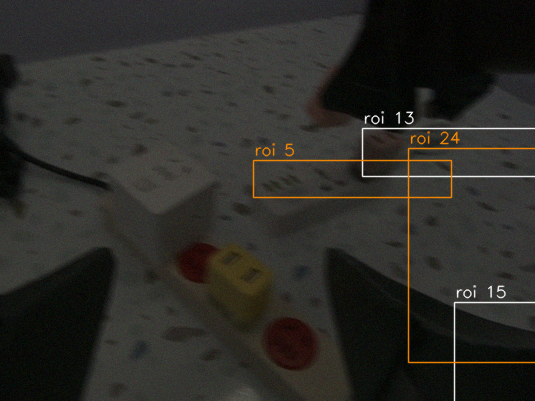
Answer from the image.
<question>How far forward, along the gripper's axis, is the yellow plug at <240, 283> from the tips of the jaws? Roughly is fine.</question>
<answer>The fingertips would come level with the yellow plug at <240, 283> after a forward move of 3 centimetres.</answer>
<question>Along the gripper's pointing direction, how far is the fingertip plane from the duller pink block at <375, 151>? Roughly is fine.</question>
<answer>Only counting the approach direction, the duller pink block at <375, 151> is forward of the fingertip plane by 18 centimetres.</answer>
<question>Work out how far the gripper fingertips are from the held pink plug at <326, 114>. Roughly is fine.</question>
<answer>Right now, the held pink plug at <326, 114> is 18 centimetres from the gripper tips.</answer>
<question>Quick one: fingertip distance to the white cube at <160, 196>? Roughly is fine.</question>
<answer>Straight-line range from the fingertips to the white cube at <160, 196>: 12 centimetres.</answer>
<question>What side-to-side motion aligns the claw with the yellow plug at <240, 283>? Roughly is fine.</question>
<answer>Relative to the jaws, the side-to-side position of the yellow plug at <240, 283> is 1 centimetre to the right.</answer>
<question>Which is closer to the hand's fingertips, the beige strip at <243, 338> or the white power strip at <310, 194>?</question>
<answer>Of the beige strip at <243, 338> and the white power strip at <310, 194>, the one with less distance to the fingertips is the beige strip.</answer>
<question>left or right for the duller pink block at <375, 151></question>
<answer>To grasp the duller pink block at <375, 151>, the jaws have to slide right.</answer>
